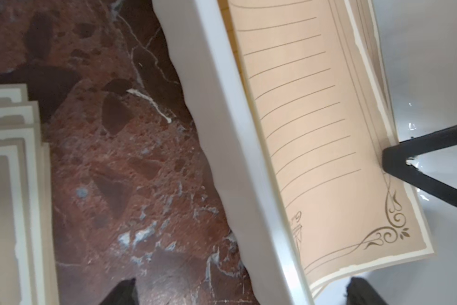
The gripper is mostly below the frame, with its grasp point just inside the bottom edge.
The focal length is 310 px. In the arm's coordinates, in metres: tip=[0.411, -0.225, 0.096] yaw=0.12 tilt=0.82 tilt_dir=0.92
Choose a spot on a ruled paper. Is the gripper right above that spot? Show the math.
Ruled paper: at (314, 86)
Where the gripper would land: (149, 236)
Offset right in the picture ≈ 0.117 m
Offset up in the picture ≈ 0.082 m
Picture right, in the arm's axes = (cos(yaw), sin(yaw)) = (cos(0.12), sin(0.12)) = (0.993, 0.120)
Picture up, in the arm's axes = (-sin(yaw), cos(yaw)) = (-0.120, 0.993)
Move = offset right · picture right + offset up · picture up = 0.117 · (0.993, 0.120) + 0.082 · (-0.120, 0.993) = (0.106, 0.095) m
Goal = tip + move = (0.411, -0.225) + (0.106, 0.095) = (0.517, -0.130) m
Distance to move = √(0.106² + 0.095²) = 0.142 m
Lined up (within 0.02 m)? 0.142 ≥ 0.02, so no
